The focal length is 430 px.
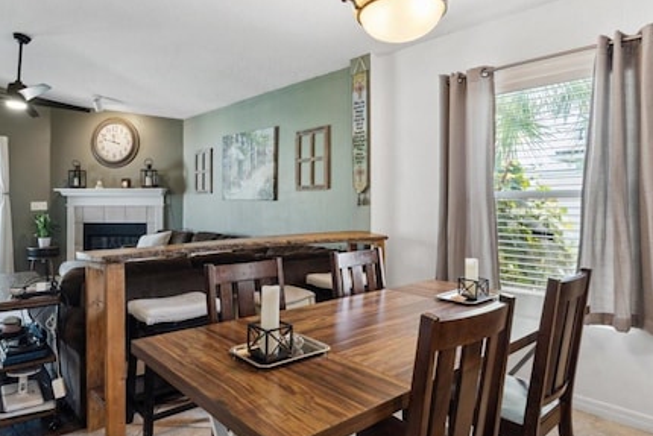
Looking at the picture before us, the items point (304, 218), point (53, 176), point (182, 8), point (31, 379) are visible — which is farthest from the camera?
point (53, 176)

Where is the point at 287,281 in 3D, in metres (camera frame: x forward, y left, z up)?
(3.26, 0.31, -0.47)

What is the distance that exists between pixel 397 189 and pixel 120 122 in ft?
15.6

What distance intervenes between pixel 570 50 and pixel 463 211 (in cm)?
118

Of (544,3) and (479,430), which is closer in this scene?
(479,430)

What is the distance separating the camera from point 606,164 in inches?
104

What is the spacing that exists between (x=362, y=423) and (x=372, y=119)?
9.88 feet

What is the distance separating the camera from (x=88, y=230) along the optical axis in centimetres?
616

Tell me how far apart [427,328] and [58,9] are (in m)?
3.67

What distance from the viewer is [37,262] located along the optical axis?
5.80 meters

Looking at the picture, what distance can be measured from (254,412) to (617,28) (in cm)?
287

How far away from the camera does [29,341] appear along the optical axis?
2307mm

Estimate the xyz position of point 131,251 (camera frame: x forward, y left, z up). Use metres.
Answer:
(2.24, 1.06, -0.18)

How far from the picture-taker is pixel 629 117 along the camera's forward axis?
2.54m

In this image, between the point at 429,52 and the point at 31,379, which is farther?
the point at 429,52

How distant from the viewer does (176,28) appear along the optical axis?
3.33 m

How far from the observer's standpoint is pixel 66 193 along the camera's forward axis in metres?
5.90

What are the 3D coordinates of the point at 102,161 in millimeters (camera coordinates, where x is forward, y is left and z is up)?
(6293, 3466, 871)

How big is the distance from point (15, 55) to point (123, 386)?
4.13m

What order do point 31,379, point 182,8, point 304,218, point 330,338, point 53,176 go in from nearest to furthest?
point 330,338
point 31,379
point 182,8
point 304,218
point 53,176

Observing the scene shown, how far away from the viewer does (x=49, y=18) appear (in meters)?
3.32

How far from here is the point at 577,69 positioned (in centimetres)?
278

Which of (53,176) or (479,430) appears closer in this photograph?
(479,430)
